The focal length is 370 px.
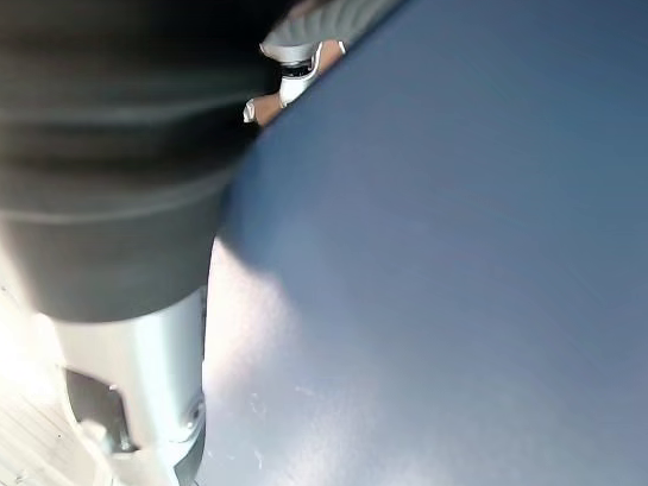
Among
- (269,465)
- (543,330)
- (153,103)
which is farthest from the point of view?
(269,465)

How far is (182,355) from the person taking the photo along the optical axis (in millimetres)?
77

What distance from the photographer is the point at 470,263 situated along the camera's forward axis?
0.073 m

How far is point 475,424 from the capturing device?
0.280 ft

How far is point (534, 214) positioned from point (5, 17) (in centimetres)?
8.0

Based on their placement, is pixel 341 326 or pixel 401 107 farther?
pixel 341 326

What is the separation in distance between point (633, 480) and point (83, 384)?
10.8 cm

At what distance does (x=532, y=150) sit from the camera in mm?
63

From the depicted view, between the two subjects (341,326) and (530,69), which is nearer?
(530,69)

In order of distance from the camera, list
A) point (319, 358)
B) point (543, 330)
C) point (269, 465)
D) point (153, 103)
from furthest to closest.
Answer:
point (269, 465), point (319, 358), point (543, 330), point (153, 103)

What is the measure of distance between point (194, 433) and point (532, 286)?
3.17 inches

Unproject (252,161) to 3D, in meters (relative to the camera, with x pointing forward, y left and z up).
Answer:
(0.080, 0.015, 0.018)

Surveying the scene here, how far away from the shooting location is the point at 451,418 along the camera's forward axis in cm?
8.7

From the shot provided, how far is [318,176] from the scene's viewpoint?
7.7cm

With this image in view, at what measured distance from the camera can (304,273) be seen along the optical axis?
0.287 ft

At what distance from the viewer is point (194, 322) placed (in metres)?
0.077

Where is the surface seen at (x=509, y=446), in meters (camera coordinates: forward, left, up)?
(0.083, -0.039, -0.043)

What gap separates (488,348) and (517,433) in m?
0.020

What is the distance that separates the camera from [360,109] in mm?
70

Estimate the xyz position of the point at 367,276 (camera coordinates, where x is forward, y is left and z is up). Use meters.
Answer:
(0.082, -0.009, -0.007)

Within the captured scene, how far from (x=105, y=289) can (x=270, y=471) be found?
0.103 m

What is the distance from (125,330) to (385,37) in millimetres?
69

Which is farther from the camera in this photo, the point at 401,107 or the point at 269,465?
the point at 269,465
